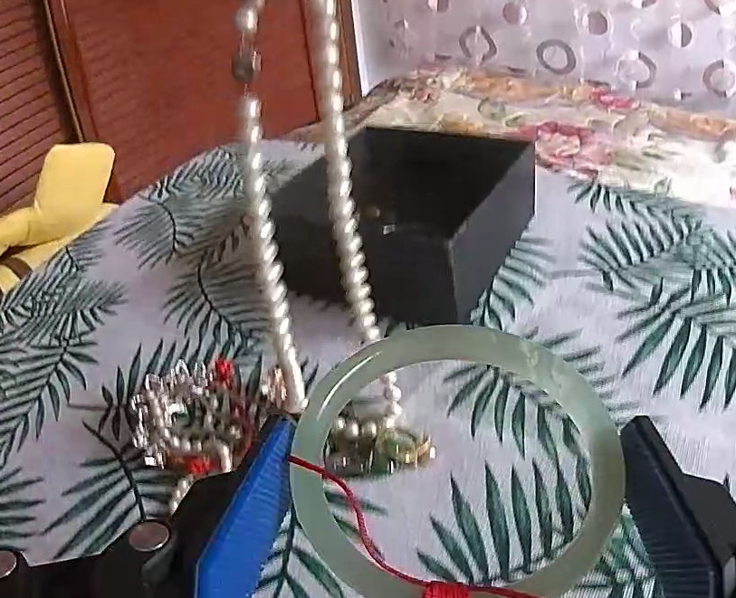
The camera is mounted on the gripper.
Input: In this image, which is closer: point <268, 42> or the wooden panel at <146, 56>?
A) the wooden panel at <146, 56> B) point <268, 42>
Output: A)
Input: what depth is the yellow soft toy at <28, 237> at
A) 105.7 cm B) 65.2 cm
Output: B)
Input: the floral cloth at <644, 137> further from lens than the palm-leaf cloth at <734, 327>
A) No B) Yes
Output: B)
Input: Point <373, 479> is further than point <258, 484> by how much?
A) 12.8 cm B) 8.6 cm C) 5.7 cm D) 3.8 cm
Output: A)
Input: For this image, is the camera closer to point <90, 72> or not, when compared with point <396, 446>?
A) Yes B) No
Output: B)
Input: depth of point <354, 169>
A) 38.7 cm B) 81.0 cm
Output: A)
